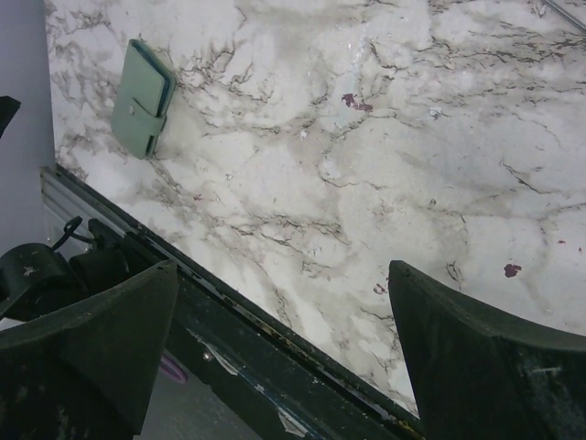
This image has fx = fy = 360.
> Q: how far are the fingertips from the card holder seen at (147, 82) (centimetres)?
30.7 centimetres
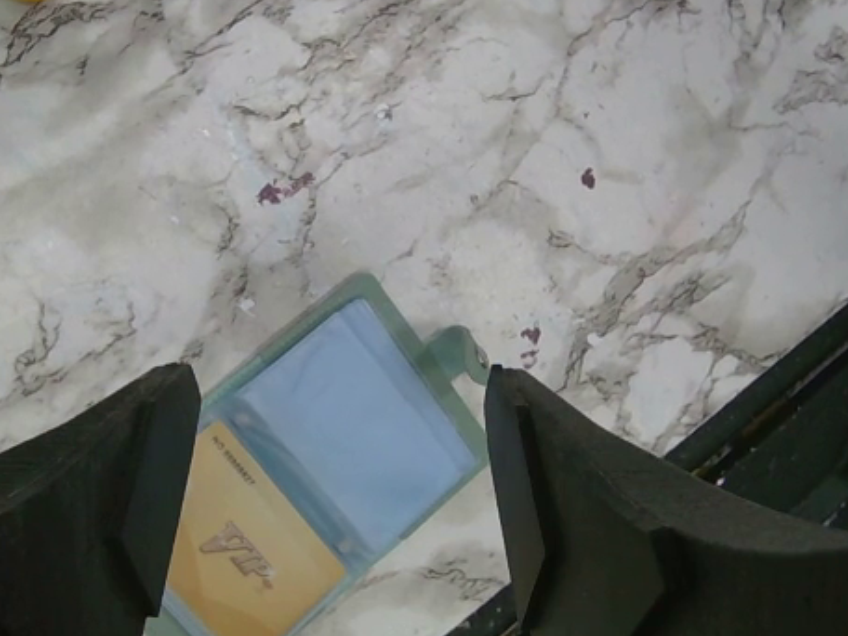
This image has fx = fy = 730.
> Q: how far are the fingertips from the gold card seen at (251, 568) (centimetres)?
17.2 centimetres
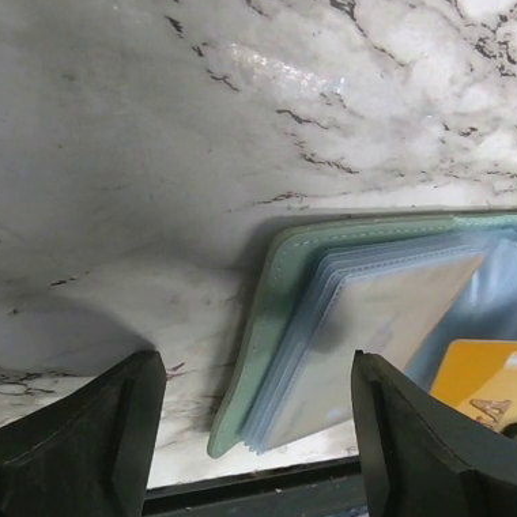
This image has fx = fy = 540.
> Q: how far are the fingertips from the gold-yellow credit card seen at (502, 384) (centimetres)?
10.3 centimetres
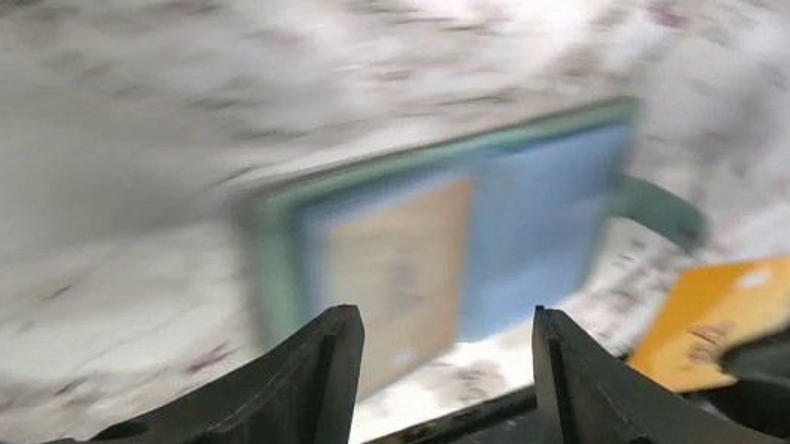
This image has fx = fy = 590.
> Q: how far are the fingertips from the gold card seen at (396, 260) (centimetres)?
4.9 centimetres
